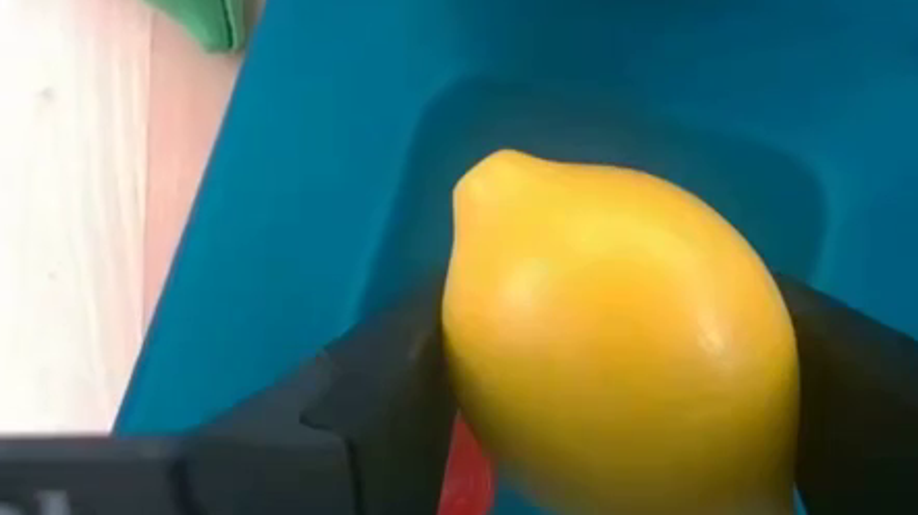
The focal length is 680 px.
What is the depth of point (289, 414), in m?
0.059
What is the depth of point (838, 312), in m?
0.086
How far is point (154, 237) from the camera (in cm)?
18.8
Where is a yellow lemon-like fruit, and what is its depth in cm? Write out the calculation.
Position in the image: (622, 335)
Endpoints: (447, 341), (796, 376)
Size in the image = √((796 - 447)² + (376 - 341)²) = 351 px
Actual size ≈ 4.3 cm
Depth = focal length × actual size / size in the image = 680 × 4.3 / 351 = 8.3 cm
